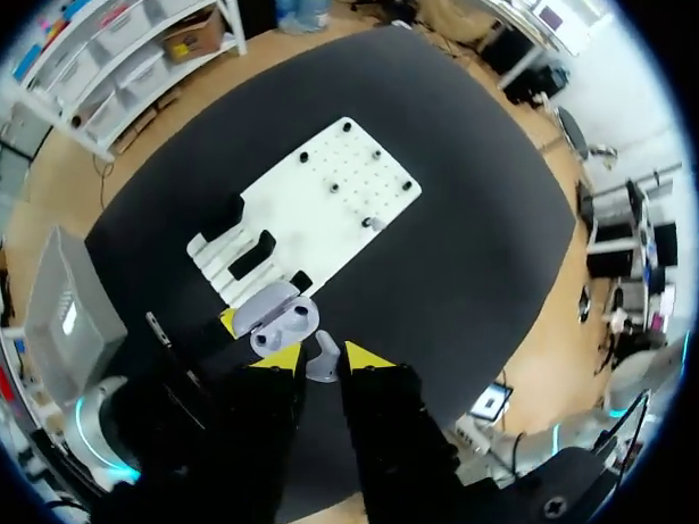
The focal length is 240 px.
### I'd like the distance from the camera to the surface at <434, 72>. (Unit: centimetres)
In camera coordinates, the surface at <434, 72> has a depth of 36.0 cm.

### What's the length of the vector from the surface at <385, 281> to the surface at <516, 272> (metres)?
The distance separating the surface at <385, 281> and the surface at <516, 272> is roughly 0.250 m.

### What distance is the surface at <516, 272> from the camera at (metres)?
The surface at <516, 272> sits 0.347 m from the camera.

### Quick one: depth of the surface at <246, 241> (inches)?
The surface at <246, 241> lies at roughly 10.9 in from the camera.

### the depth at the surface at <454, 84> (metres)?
The distance between the lens and the surface at <454, 84> is 0.365 m.

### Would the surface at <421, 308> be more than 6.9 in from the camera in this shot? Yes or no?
Yes.

